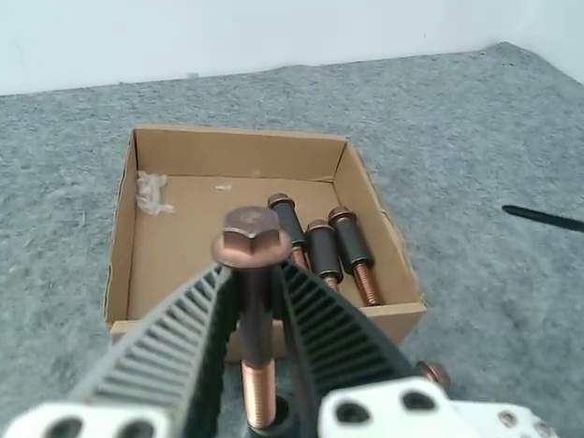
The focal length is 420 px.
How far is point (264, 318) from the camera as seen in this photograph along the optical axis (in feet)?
0.395

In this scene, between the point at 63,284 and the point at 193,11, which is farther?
the point at 193,11

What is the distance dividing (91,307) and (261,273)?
0.522 ft

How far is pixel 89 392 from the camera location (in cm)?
7.9

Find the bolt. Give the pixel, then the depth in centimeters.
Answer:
[252, 237], 10.3 centimeters

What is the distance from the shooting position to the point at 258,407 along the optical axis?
14.2 cm

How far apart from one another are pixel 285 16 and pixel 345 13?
0.076m

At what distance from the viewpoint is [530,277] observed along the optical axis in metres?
0.296

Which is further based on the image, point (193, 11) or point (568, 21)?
point (568, 21)

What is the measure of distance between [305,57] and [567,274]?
0.350m

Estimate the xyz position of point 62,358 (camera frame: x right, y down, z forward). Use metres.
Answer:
(-0.111, 0.068, 0.205)

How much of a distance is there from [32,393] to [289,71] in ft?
1.324

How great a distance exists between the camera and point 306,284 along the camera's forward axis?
0.106 meters

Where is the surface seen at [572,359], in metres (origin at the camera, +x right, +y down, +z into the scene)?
(0.166, 0.084, 0.252)

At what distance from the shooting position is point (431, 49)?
582 millimetres

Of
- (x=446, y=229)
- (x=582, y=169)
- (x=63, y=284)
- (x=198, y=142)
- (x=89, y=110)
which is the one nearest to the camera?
(x=63, y=284)

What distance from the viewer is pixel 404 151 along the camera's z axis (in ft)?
1.299

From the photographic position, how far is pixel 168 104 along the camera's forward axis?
0.399m
